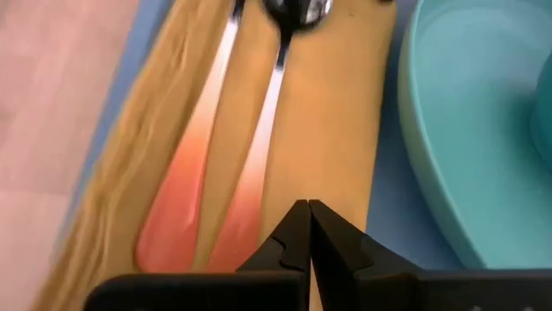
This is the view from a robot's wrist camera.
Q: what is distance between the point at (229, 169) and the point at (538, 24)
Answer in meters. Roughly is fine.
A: 0.25 meters.
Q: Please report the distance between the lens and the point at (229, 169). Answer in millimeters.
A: 110 millimeters.
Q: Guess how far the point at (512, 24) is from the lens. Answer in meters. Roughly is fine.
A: 0.20 meters.
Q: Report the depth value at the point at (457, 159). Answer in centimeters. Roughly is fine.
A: 15 centimeters.
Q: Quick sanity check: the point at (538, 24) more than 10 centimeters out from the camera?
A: Yes.
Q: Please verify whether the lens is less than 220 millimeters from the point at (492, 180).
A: Yes.
